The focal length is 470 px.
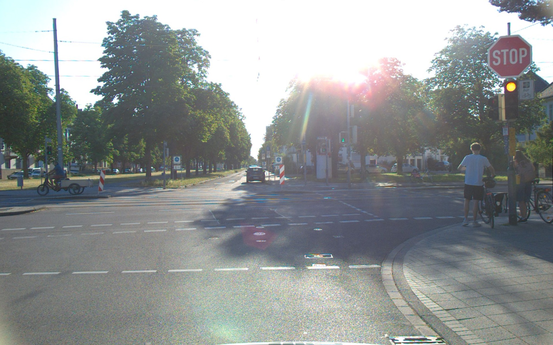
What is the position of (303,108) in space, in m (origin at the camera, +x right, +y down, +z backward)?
(2.12, -5.45, -43.45)

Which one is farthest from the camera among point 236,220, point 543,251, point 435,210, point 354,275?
point 435,210

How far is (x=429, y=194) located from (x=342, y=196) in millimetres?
3761

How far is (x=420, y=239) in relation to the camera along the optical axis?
9.45 meters

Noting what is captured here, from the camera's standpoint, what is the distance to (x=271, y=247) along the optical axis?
28.8 feet

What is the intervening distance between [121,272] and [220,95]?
145ft

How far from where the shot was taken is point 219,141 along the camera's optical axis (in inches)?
3126

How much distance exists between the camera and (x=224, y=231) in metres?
10.9

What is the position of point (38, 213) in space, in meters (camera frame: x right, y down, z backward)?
(-8.00, 1.37, -15.32)

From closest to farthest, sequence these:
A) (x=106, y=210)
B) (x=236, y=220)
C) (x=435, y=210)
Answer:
(x=236, y=220) < (x=435, y=210) < (x=106, y=210)

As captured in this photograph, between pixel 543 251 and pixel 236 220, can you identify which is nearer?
pixel 543 251

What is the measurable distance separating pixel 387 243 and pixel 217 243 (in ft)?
11.1

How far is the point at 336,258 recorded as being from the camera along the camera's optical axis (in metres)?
7.77

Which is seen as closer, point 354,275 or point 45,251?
point 354,275

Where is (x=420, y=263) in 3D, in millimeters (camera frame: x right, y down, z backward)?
(2182, 1407, -7305)

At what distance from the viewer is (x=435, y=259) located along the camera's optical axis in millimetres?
7342

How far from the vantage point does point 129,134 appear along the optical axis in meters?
35.5

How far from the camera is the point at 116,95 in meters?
38.1

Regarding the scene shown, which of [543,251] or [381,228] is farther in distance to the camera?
[381,228]

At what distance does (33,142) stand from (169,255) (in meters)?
65.8

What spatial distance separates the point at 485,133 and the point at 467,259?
33886mm

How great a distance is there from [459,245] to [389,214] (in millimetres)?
5066

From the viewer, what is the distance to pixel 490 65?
10.4 metres
